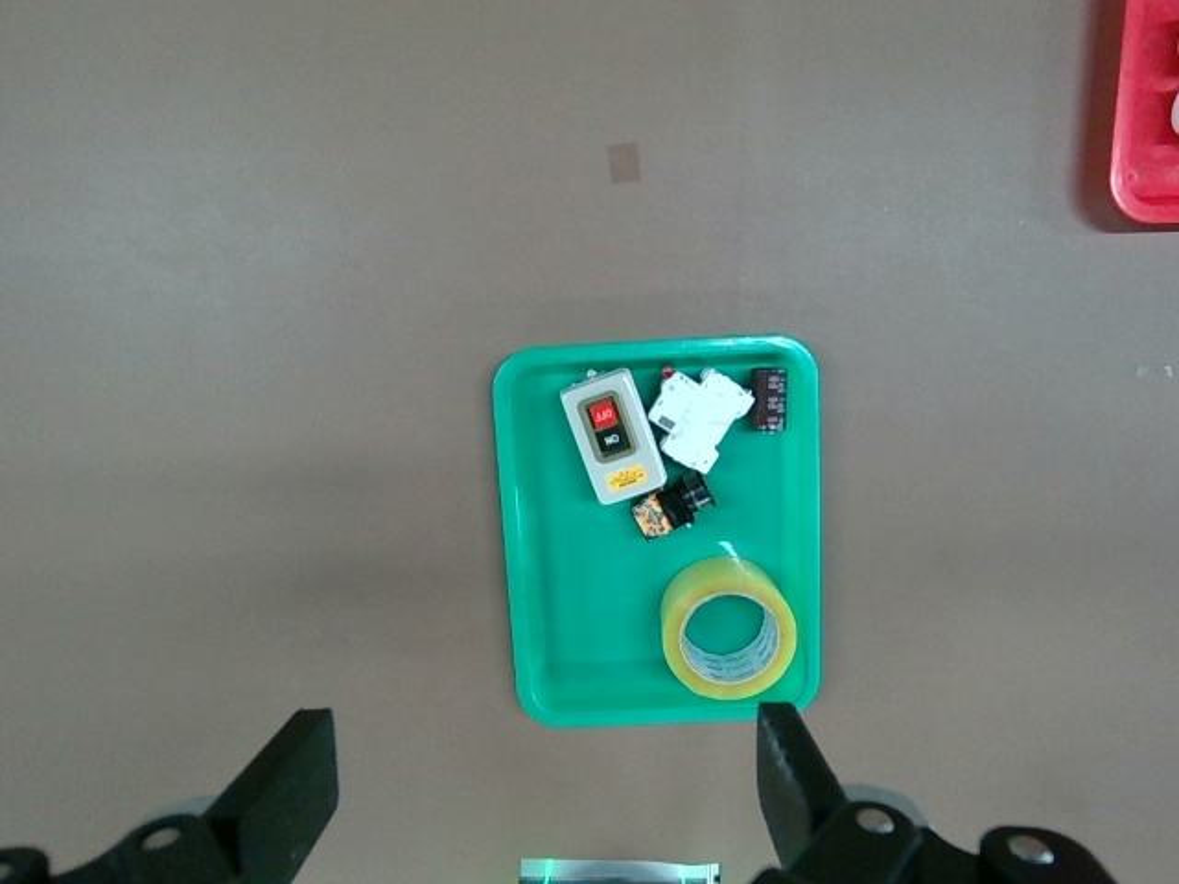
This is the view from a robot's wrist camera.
Comparing the green tray near column 586, row 581 with the tape, the longer one in reality is the green tray.
camera-frame move from the green tray near column 586, row 581 to the tape near column 739, row 673: 13.1 cm right, 7.5 cm down and 2.5 cm back
